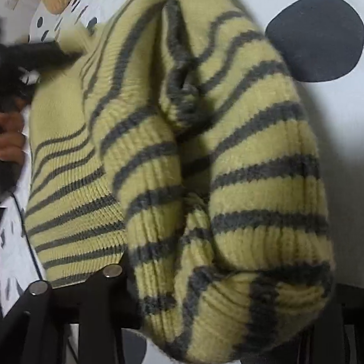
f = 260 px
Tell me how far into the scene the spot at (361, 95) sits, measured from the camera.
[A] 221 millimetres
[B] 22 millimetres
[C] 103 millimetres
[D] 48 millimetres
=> C
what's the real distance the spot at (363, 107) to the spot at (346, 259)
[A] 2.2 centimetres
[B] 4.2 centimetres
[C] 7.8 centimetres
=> C
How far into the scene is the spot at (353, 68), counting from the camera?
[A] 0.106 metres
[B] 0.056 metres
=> A
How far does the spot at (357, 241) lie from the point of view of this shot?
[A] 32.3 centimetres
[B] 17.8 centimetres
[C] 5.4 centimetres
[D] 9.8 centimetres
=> D
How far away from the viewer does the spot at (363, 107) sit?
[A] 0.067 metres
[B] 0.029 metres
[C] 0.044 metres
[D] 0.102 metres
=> D
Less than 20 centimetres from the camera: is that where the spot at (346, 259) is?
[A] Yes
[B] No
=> A
